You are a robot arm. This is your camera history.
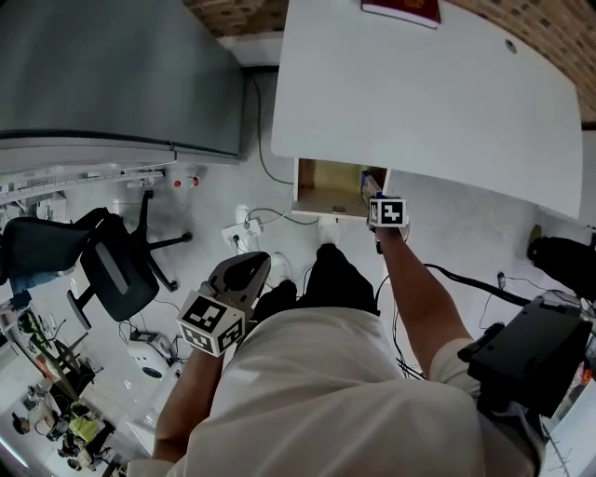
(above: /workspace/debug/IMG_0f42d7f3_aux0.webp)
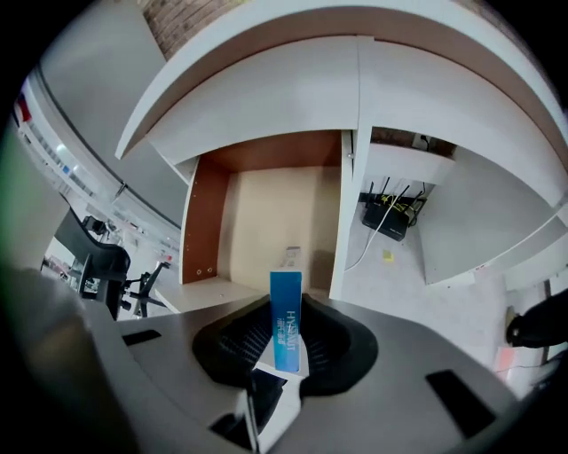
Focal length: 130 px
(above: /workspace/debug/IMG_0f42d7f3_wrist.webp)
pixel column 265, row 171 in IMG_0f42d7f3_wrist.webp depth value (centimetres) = 31
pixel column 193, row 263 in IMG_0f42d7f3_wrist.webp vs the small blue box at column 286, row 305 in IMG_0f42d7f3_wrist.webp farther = pixel column 193, row 263 in IMG_0f42d7f3_wrist.webp
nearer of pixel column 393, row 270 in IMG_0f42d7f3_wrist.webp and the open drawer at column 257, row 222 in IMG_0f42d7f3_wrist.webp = open drawer at column 257, row 222 in IMG_0f42d7f3_wrist.webp
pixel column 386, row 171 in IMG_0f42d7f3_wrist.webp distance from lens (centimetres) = 59
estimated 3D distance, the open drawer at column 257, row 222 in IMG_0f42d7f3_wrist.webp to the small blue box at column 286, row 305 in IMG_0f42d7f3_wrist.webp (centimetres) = 23
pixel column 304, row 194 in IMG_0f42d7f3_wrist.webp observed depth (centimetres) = 28
